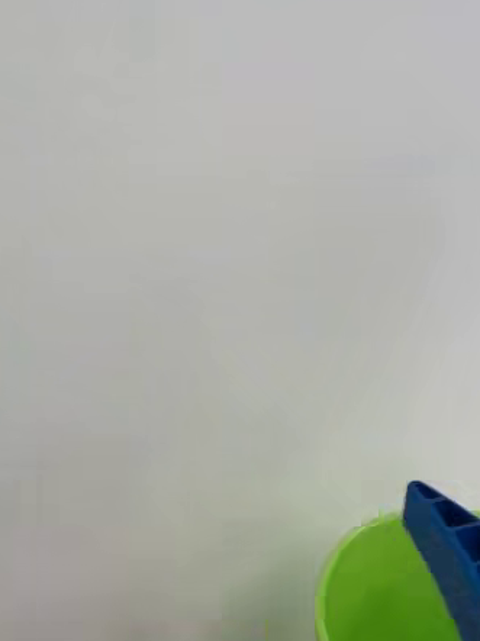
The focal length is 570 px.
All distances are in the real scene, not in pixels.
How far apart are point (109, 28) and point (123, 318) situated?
4.94 inches

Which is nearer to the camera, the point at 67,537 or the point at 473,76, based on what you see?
the point at 67,537

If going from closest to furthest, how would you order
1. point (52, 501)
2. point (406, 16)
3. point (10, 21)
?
point (10, 21)
point (52, 501)
point (406, 16)

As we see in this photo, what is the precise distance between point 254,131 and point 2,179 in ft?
0.403

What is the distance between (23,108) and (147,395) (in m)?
0.142

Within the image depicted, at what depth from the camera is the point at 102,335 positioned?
0.265 meters

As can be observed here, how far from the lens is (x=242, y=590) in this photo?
356 mm

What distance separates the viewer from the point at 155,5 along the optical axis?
0.811ft

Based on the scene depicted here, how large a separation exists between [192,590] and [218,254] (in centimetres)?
20.3

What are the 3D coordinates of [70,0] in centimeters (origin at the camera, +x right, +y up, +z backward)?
(-6.9, 13.0, -23.1)

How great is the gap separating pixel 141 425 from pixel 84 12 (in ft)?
0.620

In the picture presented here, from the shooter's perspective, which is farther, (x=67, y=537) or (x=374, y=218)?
(x=374, y=218)

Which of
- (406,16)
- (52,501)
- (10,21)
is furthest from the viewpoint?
(406,16)

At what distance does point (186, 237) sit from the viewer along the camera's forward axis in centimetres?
27.7

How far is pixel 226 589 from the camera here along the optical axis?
0.349m

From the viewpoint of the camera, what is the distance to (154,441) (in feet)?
0.965

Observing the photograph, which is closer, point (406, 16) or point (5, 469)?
point (5, 469)

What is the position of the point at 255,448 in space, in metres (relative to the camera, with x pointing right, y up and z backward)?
(0.009, -0.077, -0.338)

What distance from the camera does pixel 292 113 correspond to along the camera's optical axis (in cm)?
29.3

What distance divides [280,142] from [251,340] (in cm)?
10.3

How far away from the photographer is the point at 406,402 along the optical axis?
0.410m

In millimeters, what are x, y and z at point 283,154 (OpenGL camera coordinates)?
(22, 84, -295)

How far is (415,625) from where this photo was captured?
345 mm
